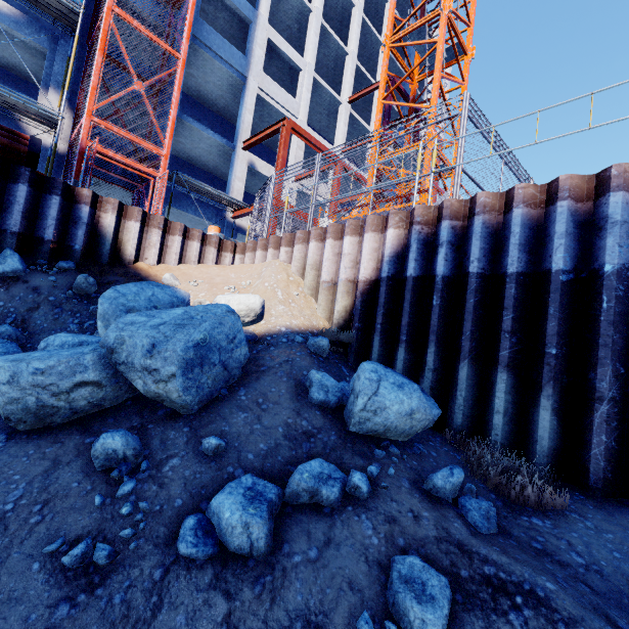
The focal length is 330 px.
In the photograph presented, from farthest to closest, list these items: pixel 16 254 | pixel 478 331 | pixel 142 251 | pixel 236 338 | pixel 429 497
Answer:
pixel 142 251
pixel 16 254
pixel 478 331
pixel 236 338
pixel 429 497

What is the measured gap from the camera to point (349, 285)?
21.3 ft

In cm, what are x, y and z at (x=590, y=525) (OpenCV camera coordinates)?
(255, 195, 299)

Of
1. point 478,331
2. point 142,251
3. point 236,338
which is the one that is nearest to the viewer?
point 236,338

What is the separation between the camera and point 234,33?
66.6 feet

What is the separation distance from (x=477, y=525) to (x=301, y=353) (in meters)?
3.01

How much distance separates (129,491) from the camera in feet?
8.44

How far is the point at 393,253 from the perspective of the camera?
5.84 m

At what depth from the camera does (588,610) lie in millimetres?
2014

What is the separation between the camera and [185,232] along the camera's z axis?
8529mm

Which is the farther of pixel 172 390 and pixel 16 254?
pixel 16 254

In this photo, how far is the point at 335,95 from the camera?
80.0 ft

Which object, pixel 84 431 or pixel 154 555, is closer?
pixel 154 555

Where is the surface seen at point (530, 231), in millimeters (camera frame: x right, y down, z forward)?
(2928, -1121, 4454)

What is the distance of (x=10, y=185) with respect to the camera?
6.14m

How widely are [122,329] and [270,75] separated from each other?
25982 mm

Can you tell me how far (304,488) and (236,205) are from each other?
55.1 feet

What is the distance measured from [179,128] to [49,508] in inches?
754

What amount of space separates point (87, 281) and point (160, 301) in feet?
6.51

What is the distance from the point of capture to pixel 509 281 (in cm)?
444

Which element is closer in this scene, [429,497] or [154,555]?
[154,555]

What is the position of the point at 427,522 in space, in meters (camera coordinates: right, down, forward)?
(0.90, 1.66, 2.59)

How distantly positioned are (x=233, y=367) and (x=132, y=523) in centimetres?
194
